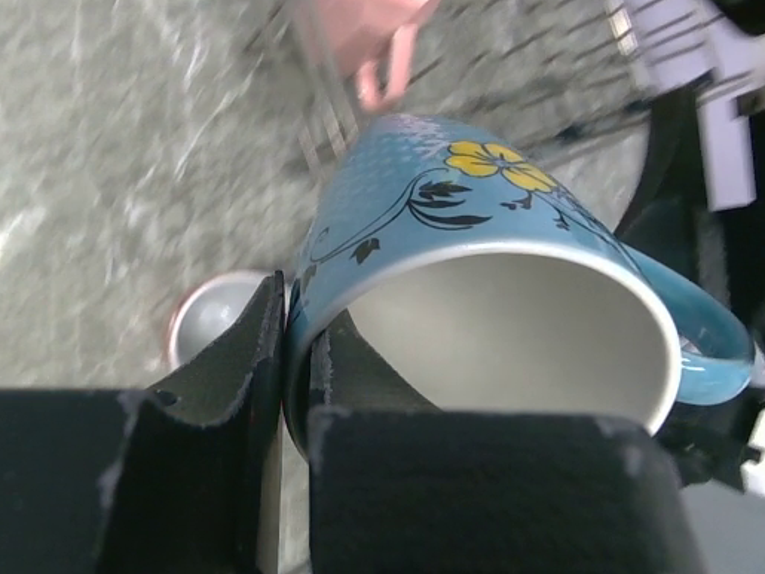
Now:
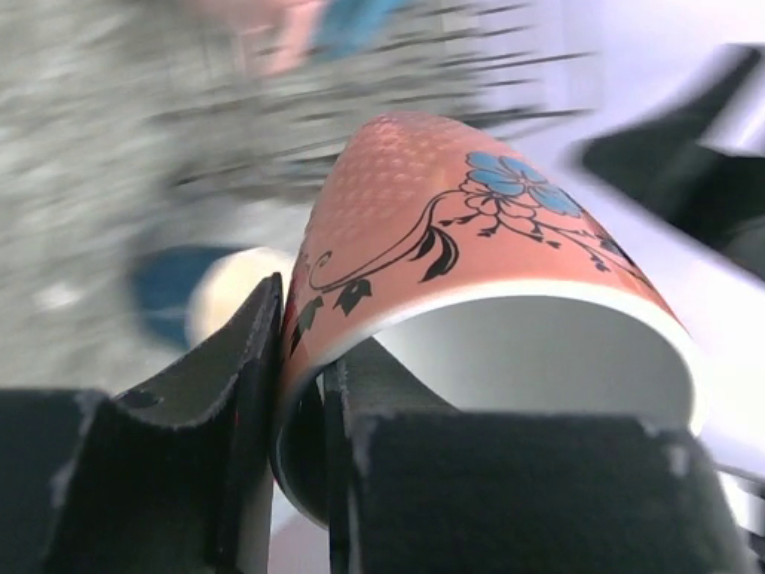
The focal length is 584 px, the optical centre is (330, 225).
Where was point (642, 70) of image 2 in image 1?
out of view
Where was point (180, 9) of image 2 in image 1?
[296, 69]
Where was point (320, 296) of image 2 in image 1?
moved
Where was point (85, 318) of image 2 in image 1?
hidden
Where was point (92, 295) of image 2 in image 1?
hidden
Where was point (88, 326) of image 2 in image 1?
hidden
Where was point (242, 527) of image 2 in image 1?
on the gripper
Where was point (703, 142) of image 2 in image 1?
out of view
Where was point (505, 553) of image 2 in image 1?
on the gripper
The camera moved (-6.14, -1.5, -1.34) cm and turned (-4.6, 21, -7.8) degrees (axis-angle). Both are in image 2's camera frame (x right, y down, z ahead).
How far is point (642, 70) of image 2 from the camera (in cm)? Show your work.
Same point in image 1: out of view, so can't triangulate
Depth by eye ≈ 66.5 cm
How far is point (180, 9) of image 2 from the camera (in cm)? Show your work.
Same point in image 1: (296, 69)
Lens distortion: small
Corrected for the turn = (296, 69) rotated by (4.6, -21, 7.8) degrees = (91, -19)
Disparity in x = 91 - 180 = -89 px
Pixels from centre = 91 - 330 = -239 px
Depth = (focal length * move right - pixels from centre * move ahead) / disparity = (584 * (-6.14) - (-239) * (-1.34)) / (-89) = (-3585.76 - 320.26) / (-89) = -3906.02 / (-89) = 43.9 cm
